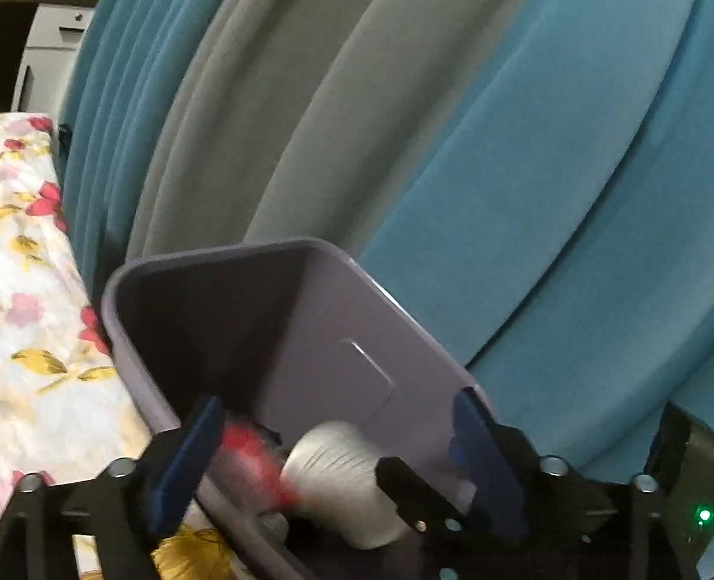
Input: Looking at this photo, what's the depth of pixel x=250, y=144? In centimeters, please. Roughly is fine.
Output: 32 centimeters from the camera.
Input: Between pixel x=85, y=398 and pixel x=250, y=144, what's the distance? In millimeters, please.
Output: 276 millimeters or so.
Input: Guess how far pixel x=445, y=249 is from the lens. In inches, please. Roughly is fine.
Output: Pixel x=445, y=249 sits about 11 inches away.
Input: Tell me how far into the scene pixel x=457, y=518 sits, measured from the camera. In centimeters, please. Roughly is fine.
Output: I'd estimate 11 centimeters.
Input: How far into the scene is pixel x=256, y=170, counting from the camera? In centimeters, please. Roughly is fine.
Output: Around 34 centimeters.
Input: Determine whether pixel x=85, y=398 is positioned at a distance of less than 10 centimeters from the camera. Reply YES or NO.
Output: NO
